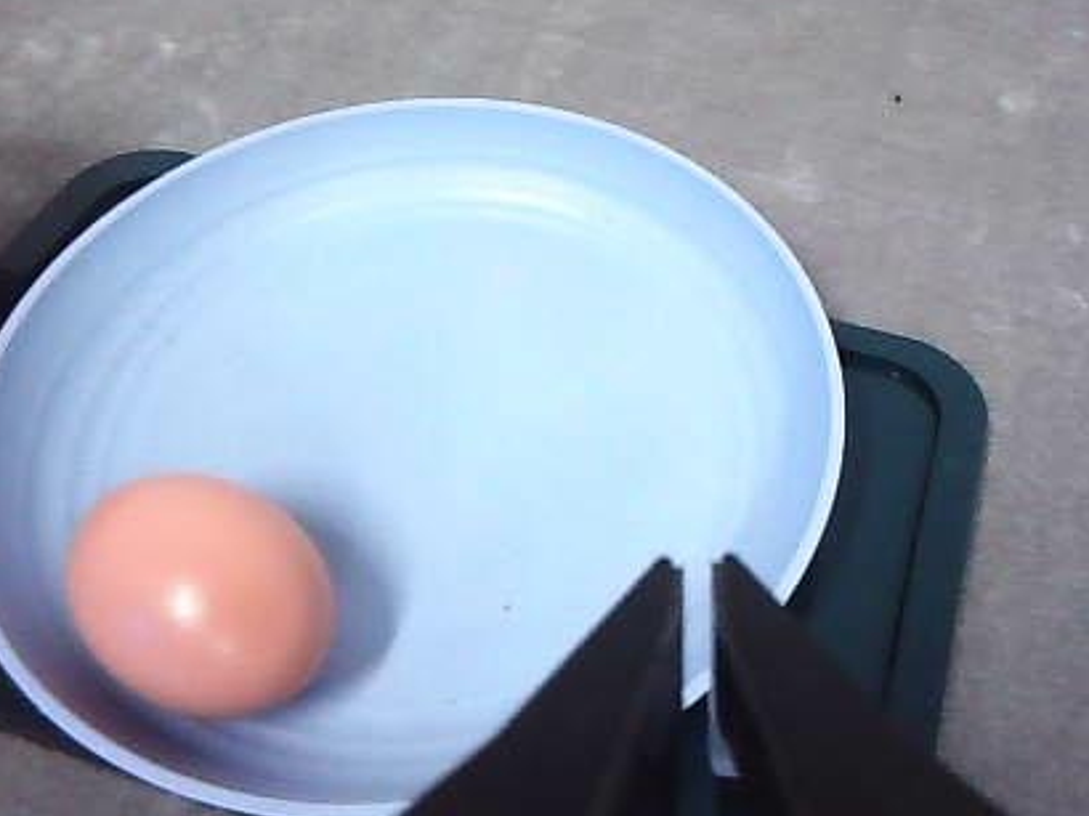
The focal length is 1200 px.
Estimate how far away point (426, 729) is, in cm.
25.0
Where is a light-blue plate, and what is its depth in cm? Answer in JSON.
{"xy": [495, 336], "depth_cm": 31.8}
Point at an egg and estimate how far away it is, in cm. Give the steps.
Position in the image: (200, 594)
Edge pixels: (77, 534), (322, 657)
Size in pixels = sqrt((322 - 77)**2 + (657 - 534)**2) = 274 px
Real size ~ 5.4 cm
Depth = focal length * real size / size in pixels = 1200 * 5.4 / 274 = 23.6 cm
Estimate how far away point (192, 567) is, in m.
0.232
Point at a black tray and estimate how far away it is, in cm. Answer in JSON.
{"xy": [877, 594], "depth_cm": 28.0}
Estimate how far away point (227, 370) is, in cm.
30.7
